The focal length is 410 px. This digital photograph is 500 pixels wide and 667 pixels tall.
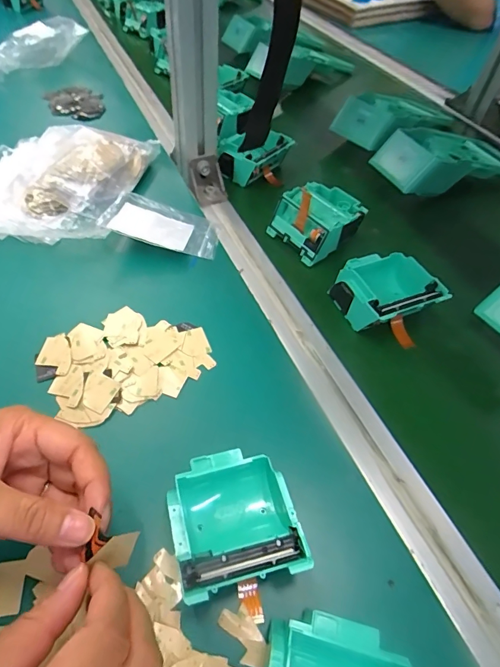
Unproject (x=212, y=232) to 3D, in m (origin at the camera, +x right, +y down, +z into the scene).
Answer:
(-0.042, -0.109, 0.442)

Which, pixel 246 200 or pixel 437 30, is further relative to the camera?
pixel 437 30

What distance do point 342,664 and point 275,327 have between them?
0.24 m

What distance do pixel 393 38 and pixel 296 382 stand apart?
0.91 metres

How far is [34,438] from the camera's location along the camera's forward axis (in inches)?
8.15

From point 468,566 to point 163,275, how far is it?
33.7 centimetres

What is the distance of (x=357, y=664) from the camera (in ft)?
0.68

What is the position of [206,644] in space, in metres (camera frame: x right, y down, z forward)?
(-0.025, 0.177, 0.225)

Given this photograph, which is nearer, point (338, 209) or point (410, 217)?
point (338, 209)

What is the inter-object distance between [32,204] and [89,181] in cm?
6.8

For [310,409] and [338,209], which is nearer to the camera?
[310,409]

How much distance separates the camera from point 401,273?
39.6 centimetres

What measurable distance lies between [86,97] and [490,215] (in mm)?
599

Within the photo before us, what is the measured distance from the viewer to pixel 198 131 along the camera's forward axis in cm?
46.4

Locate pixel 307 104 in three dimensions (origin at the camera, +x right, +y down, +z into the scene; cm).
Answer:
(8.9, -37.3, 68.8)

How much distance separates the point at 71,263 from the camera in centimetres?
41.6

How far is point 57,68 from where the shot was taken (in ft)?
2.35

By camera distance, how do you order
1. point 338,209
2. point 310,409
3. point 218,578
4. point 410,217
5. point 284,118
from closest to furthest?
point 218,578 → point 310,409 → point 338,209 → point 410,217 → point 284,118

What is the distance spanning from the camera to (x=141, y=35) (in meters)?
0.83

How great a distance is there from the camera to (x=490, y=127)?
638mm

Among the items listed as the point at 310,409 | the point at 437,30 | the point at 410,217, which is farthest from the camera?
the point at 437,30

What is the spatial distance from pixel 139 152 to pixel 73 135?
0.08 metres

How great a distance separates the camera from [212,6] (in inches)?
15.26
